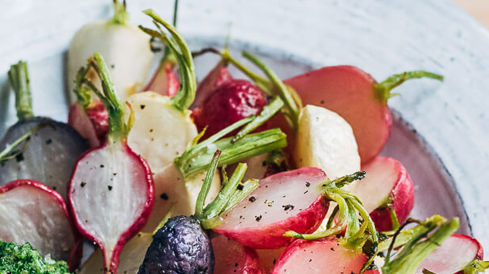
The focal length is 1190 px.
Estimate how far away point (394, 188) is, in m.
0.40
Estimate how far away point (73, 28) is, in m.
0.46
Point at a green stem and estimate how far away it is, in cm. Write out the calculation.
Location: (179, 56)
Edge pixels: (152, 10), (192, 102)
Span in pixels = √((192 - 152)² + (102 - 10)²) = 100 px
Actual span ≈ 3.4 cm
Distance = focal length · actual span / span in pixels = 1190 · 3.4 / 100 = 40.5 cm
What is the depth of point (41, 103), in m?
0.45
